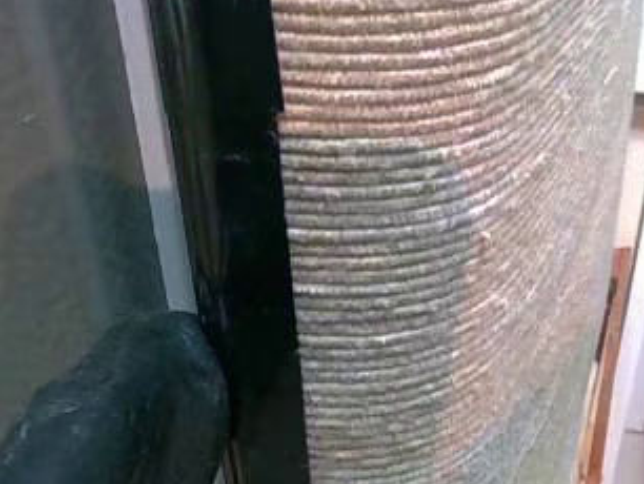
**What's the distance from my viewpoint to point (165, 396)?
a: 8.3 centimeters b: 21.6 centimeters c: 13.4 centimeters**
a

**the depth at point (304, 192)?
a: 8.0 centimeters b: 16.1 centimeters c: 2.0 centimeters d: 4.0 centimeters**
a

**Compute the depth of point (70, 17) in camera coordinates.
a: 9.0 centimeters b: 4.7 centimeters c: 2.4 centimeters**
a

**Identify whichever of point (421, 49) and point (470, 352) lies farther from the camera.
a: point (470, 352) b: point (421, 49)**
a

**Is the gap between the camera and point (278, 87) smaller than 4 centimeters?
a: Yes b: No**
b

